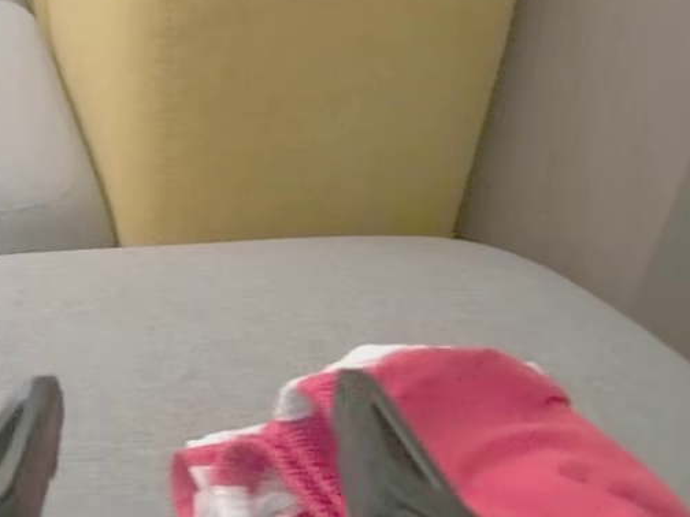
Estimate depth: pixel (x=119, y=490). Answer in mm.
229
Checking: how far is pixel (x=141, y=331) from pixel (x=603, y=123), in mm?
385
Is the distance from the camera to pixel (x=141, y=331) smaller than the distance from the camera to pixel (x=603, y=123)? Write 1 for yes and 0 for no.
1
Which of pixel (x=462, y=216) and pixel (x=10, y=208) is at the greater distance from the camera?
pixel (x=462, y=216)
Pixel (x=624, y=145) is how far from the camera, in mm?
539
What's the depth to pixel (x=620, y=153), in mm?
541
